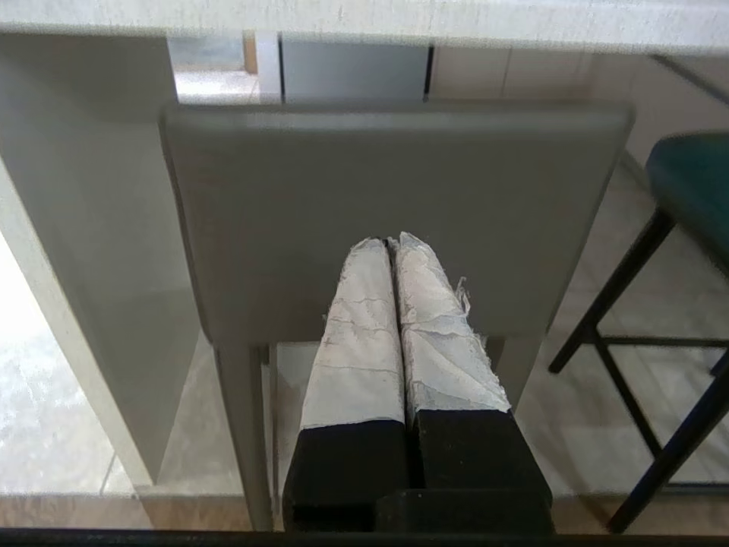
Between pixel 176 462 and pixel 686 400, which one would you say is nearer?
pixel 176 462

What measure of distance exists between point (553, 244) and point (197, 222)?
0.310 meters

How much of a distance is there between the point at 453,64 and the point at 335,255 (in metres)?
1.991

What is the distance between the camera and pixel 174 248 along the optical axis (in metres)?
0.973

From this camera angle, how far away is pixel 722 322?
1.327 meters

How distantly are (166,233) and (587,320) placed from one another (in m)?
0.868

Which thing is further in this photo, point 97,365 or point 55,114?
point 97,365

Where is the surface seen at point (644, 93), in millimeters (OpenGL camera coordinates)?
(1001, 648, -1799)

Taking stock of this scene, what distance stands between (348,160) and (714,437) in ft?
3.615

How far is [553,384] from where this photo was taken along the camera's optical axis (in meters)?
1.138

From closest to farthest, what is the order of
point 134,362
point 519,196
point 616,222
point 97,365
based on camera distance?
point 519,196, point 97,365, point 134,362, point 616,222

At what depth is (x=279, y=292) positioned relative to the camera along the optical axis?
0.454 m

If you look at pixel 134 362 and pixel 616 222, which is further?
pixel 616 222

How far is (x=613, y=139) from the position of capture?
38.3 centimetres

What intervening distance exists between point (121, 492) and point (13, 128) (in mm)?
696

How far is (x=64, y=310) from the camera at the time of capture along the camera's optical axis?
0.583 meters

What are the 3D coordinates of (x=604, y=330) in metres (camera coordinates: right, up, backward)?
(0.615, -0.148, -1.282)

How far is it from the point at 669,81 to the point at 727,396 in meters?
1.348

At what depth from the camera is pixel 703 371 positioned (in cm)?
119.4

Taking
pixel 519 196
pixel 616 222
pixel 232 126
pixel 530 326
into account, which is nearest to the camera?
pixel 232 126

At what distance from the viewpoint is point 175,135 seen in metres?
0.343

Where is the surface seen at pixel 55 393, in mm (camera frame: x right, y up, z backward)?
(-673, -262, -1028)

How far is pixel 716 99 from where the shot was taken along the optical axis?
145.6 cm
